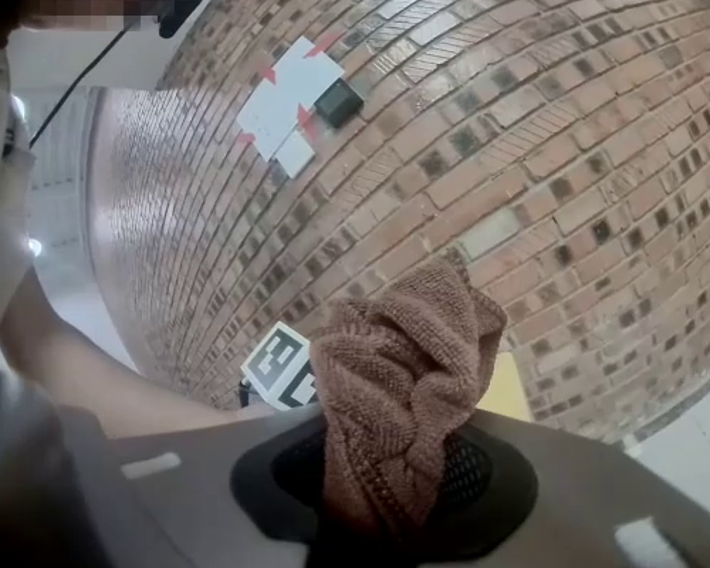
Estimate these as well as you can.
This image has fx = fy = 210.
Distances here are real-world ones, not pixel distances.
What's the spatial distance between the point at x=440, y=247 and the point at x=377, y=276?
16.3 cm
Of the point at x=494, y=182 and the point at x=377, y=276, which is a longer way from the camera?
the point at x=377, y=276
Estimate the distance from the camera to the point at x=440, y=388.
6.1 cm
